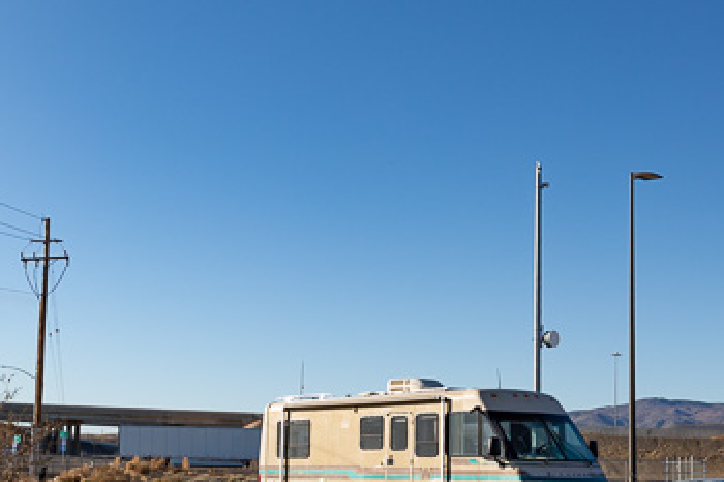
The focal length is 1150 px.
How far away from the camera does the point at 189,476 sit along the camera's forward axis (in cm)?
4026

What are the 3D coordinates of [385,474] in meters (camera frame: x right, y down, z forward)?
(0.43, 4.36, 21.37)

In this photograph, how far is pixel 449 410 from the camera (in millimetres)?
20176

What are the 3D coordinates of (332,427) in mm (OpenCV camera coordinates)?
(-600, 3692, 22636)

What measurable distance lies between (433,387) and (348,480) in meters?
2.72

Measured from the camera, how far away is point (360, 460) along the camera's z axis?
21.9 m

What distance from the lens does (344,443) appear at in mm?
22288

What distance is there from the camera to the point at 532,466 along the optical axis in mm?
19182

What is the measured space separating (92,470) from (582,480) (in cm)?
1601

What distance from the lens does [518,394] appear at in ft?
66.4

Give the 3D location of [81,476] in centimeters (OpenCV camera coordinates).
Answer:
(-734, 620, 2930)

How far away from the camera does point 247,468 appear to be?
5968 centimetres

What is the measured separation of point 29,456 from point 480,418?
7.98 m

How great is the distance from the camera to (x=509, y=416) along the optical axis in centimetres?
1972

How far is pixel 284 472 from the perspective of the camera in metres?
23.8
